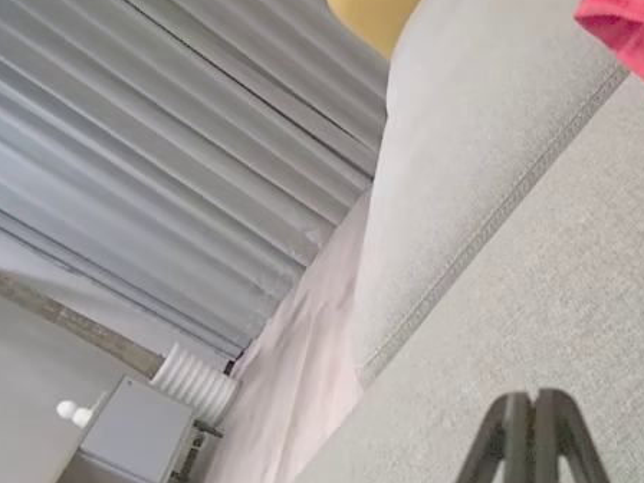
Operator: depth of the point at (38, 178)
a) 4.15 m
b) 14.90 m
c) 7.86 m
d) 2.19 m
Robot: a)
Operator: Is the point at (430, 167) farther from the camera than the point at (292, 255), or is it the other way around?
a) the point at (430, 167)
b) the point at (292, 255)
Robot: b)
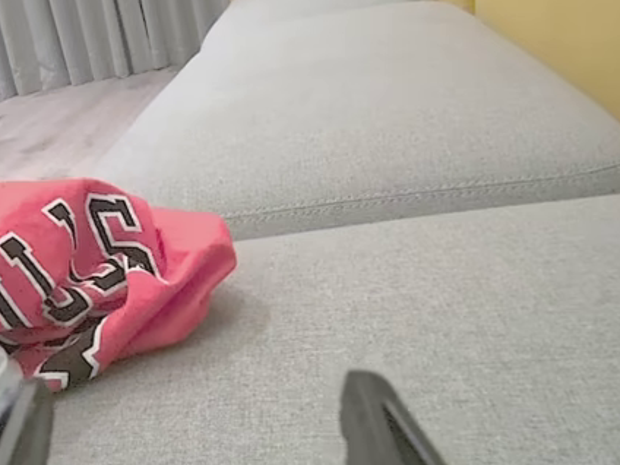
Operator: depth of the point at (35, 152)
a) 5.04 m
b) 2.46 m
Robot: b)
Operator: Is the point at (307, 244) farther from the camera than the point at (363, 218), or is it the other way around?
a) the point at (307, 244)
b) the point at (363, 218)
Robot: b)
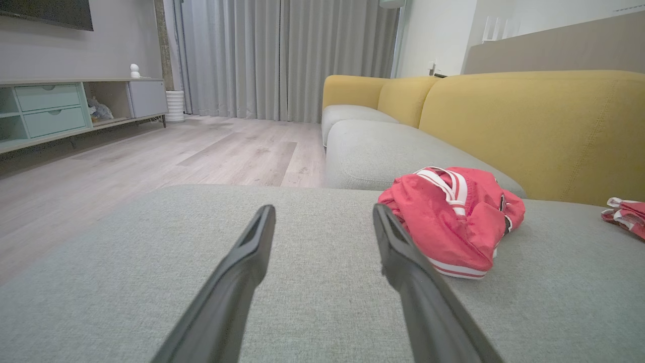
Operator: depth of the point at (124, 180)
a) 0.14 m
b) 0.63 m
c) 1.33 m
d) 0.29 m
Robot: c)
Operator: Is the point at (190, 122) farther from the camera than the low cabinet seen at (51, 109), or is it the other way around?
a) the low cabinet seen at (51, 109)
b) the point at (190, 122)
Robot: b)
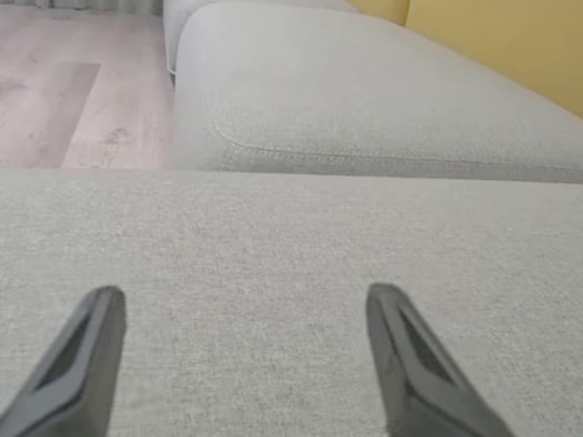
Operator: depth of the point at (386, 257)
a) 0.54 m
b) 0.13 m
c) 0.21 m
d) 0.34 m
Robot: d)
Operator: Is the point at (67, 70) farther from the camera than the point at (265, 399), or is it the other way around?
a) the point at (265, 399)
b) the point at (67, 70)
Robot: b)
